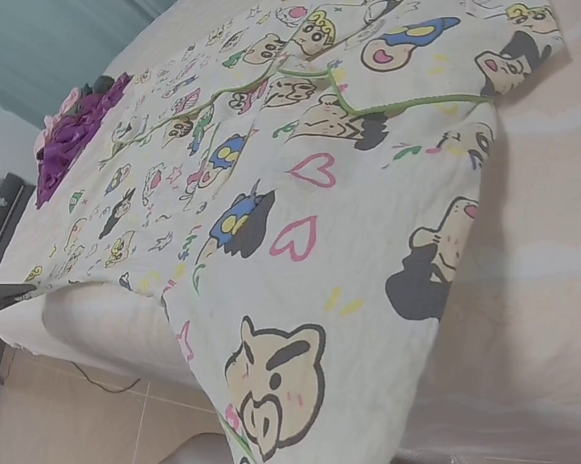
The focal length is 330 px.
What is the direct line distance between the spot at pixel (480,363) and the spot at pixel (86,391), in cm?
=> approximately 133.8 cm
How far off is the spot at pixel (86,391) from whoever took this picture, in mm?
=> approximately 999 mm
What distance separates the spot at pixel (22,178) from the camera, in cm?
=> approximately 222.0 cm
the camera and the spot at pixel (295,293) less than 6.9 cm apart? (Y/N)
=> N
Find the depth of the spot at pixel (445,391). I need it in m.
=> approximately 0.128 m
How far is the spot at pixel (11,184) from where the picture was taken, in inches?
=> approximately 83.1 in
